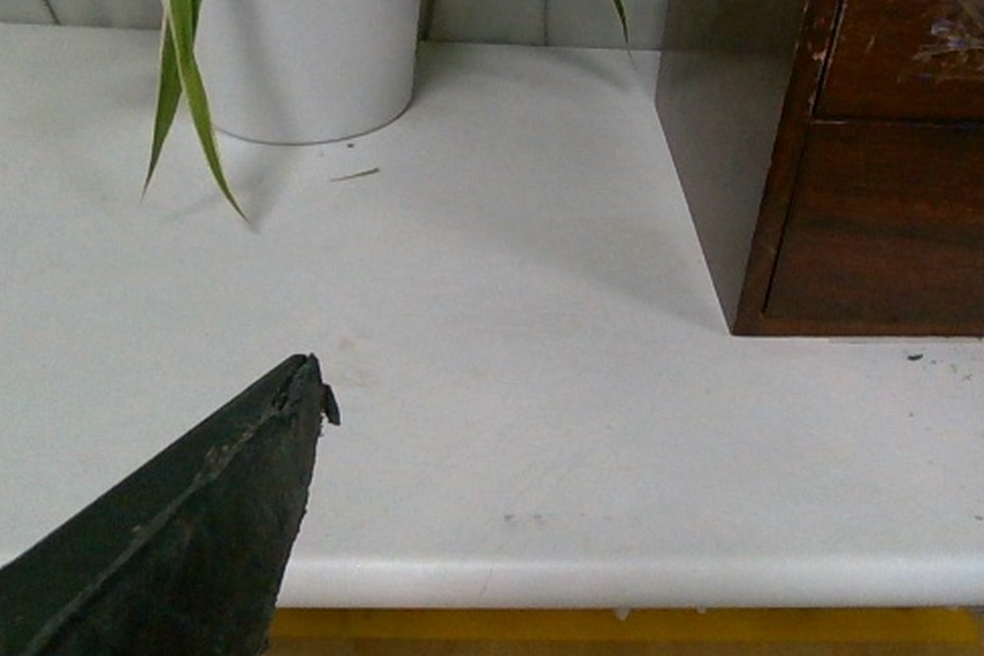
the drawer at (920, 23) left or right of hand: Right
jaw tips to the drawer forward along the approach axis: 219 mm
